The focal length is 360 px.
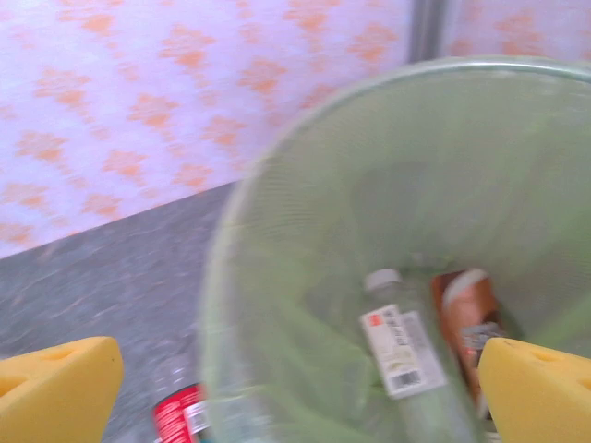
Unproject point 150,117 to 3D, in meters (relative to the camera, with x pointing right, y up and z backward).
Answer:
(-0.186, 0.126, -0.447)

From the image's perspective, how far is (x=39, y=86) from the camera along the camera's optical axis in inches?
15.12

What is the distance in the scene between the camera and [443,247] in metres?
0.365

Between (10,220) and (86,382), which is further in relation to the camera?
(10,220)

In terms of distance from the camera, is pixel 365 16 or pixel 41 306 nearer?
pixel 365 16

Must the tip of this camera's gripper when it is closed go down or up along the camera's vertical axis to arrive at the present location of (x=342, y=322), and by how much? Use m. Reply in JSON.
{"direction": "down", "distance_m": 0.070}

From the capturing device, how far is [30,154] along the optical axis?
0.445 metres

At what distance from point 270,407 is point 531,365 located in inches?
3.75

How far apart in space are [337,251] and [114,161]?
35.3 centimetres

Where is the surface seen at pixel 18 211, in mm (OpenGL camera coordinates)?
(-399, 10, -509)

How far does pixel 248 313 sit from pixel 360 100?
147 mm

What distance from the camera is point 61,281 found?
1.708ft

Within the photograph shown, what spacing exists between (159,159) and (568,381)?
51.1cm

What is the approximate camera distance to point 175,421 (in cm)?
34.1

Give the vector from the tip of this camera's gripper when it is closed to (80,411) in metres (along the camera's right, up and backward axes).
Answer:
(-0.048, -0.007, 0.016)

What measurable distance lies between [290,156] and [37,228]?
1.696ft

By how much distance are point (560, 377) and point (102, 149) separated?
515 mm

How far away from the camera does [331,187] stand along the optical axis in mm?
253

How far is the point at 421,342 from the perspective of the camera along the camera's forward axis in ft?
1.204

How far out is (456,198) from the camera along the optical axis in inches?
12.20

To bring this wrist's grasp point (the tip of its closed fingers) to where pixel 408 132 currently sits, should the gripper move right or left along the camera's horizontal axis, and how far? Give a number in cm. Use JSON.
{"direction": "right", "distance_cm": 7.7}

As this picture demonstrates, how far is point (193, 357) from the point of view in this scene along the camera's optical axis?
1.418 feet

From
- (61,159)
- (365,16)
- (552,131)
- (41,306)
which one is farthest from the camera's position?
(41,306)

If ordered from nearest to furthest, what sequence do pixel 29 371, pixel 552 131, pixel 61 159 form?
pixel 29 371, pixel 552 131, pixel 61 159

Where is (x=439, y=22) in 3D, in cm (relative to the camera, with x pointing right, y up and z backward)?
(16.0, 22.4, -40.8)

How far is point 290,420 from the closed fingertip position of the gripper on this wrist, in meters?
0.064

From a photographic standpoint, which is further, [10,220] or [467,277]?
[10,220]
